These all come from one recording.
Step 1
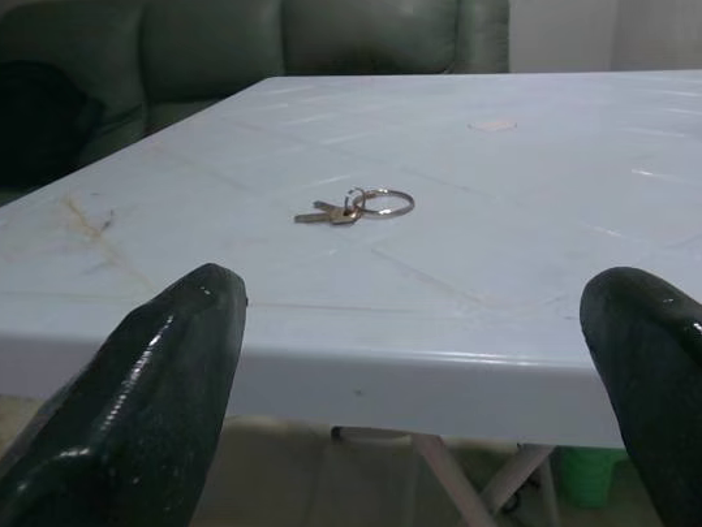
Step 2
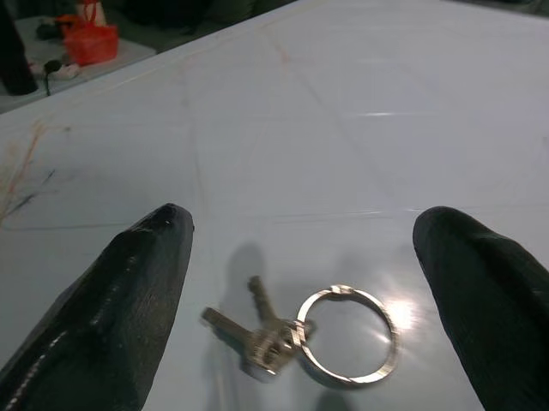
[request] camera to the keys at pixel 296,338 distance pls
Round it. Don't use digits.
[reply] fourteen centimetres
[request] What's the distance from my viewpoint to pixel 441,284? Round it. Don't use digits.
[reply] nine centimetres
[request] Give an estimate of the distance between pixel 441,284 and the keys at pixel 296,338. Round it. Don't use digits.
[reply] seven centimetres
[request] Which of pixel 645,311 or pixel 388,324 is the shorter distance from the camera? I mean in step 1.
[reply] pixel 645,311
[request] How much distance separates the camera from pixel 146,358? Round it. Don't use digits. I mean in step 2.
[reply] seven centimetres
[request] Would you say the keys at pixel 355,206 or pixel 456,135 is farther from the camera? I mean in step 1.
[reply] pixel 456,135
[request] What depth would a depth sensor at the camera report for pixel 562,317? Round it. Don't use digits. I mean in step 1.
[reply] twenty-two centimetres
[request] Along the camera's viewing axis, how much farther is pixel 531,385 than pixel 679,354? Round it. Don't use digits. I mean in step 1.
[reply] thirteen centimetres
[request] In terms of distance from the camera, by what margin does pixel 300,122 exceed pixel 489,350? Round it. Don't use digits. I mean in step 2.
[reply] nineteen centimetres
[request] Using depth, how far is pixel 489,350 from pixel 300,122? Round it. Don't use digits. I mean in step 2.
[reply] twenty-one centimetres
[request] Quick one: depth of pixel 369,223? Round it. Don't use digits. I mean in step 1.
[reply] thirty-three centimetres
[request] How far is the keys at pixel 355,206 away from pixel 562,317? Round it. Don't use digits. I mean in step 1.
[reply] seventeen centimetres
